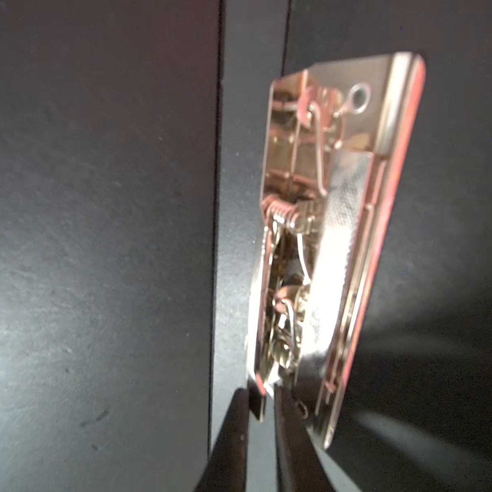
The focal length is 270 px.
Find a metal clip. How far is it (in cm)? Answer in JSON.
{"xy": [345, 190], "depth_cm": 6.3}
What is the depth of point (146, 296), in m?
0.095
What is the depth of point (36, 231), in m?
0.075
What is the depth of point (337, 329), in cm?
7.3
